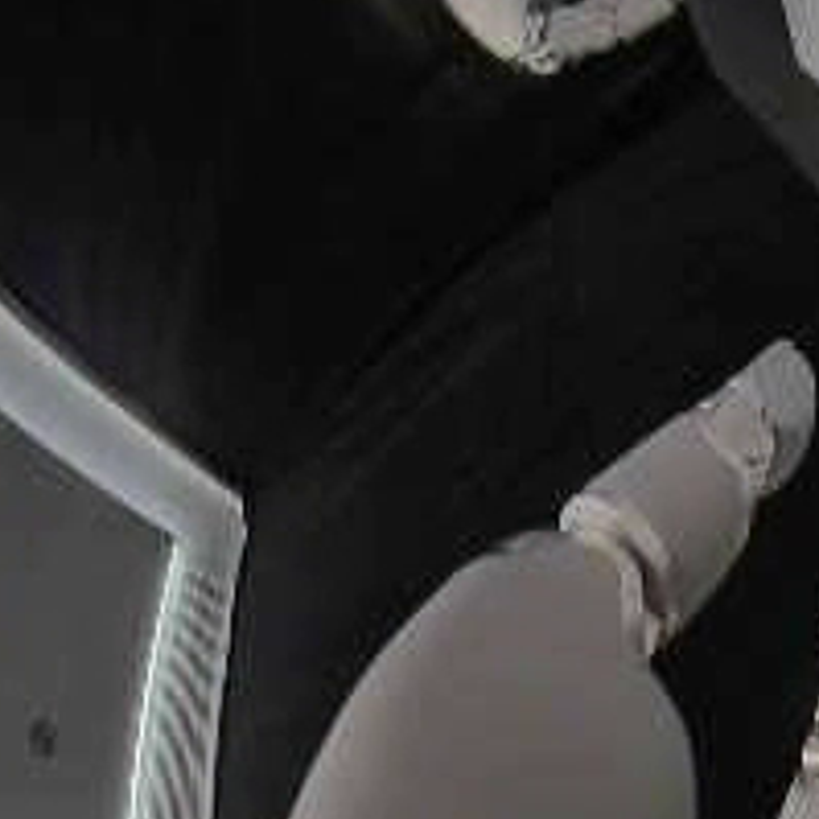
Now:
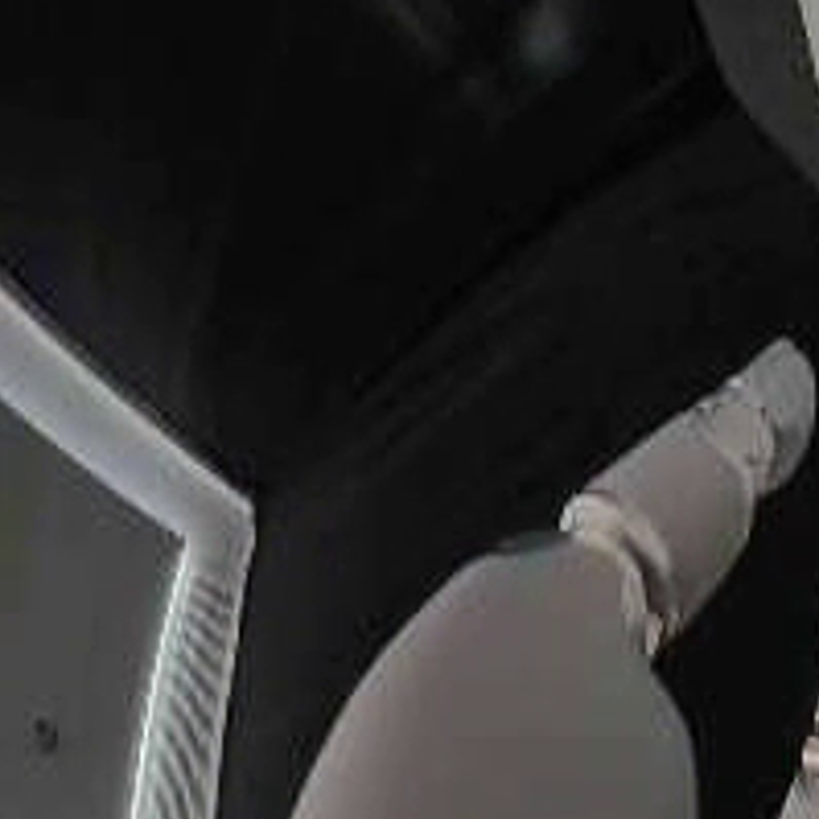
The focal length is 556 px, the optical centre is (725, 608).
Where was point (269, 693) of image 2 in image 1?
[265, 688]
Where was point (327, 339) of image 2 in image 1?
[314, 334]
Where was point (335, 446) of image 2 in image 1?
[324, 440]
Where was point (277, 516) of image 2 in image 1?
[268, 511]
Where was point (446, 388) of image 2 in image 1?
[434, 378]
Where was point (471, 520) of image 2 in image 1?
[462, 507]
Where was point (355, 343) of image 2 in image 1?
[343, 337]
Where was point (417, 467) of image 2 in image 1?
[407, 457]
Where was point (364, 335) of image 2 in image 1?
[351, 328]
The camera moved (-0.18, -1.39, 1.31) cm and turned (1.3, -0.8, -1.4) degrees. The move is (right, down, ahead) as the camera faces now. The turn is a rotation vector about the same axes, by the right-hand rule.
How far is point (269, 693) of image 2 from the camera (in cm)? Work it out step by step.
Same point in image 1: (265, 688)
Lens distortion: too large to triangulate
Estimated depth ≈ 118.3 cm
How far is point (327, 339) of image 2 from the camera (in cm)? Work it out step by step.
Same point in image 1: (314, 334)
Lens distortion: too large to triangulate
Estimated depth ≈ 133.2 cm
